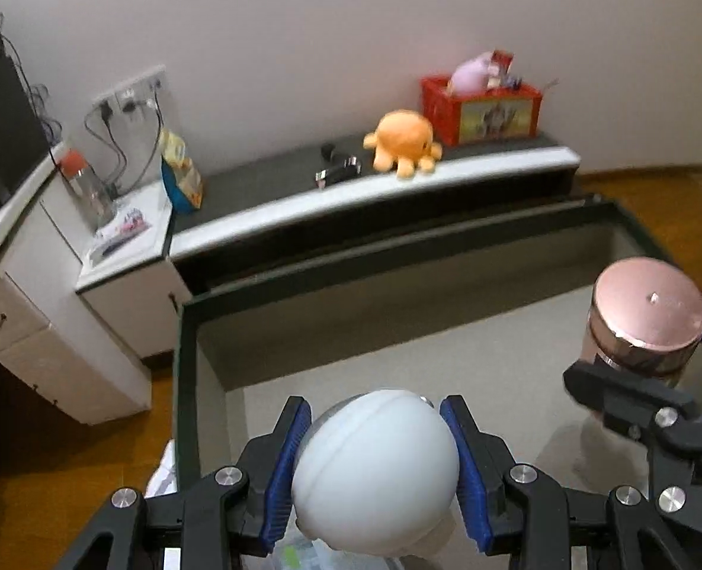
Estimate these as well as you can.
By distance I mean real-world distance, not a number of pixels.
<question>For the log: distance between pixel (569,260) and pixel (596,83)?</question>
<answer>146.3 cm.</answer>
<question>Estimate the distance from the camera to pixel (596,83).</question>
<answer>107.1 cm.</answer>
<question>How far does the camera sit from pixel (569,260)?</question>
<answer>20.9 cm.</answer>
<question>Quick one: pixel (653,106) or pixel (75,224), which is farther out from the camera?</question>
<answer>Pixel (653,106).</answer>
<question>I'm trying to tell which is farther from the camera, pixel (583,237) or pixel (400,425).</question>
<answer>Pixel (583,237).</answer>
